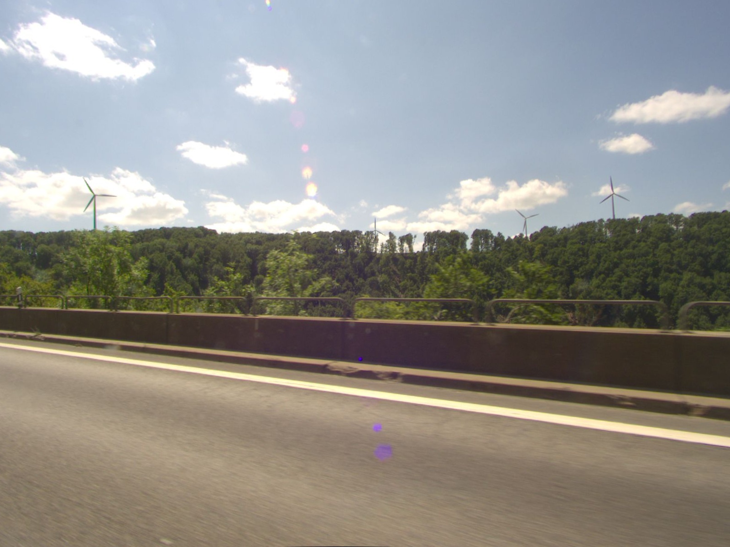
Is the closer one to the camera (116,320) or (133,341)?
(133,341)

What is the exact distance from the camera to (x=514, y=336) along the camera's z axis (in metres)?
6.89

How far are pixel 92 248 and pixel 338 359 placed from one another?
1921cm

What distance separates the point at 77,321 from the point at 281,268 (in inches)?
248

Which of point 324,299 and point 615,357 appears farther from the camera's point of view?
point 324,299

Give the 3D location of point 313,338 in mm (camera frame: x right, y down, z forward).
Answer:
(-1004, 1212, 8584)

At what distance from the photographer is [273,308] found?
1601cm

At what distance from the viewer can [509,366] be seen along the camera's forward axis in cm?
687

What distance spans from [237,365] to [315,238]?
23.6 feet

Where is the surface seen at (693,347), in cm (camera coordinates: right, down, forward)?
(411, 89, 589)

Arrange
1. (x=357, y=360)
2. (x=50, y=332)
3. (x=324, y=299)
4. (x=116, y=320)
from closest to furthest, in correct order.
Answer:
(x=357, y=360)
(x=324, y=299)
(x=116, y=320)
(x=50, y=332)

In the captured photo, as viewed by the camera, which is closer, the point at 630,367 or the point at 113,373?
the point at 630,367

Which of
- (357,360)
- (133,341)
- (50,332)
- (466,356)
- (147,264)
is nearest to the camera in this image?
(466,356)

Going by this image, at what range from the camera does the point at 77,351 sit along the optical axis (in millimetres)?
10030

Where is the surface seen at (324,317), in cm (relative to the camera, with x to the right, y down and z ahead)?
(-83, 86, 905)

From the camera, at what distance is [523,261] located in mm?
14571

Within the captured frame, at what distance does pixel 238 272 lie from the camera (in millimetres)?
22018

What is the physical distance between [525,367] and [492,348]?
52cm

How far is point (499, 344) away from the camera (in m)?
6.98

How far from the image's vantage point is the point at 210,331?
9.90 m

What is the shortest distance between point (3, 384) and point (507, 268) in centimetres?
1352

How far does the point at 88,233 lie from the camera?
25.1 m

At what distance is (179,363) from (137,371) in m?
0.90
